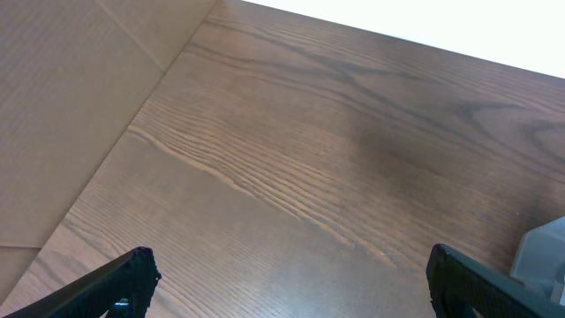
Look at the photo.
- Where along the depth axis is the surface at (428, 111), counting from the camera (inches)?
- about 17.1 inches
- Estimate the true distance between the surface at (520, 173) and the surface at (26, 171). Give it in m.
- about 0.699 metres
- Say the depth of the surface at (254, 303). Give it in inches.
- about 15.2 inches
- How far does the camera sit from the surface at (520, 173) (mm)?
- about 379 millimetres
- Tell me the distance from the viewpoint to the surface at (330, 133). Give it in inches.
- about 17.8 inches
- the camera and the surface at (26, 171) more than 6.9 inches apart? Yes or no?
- yes
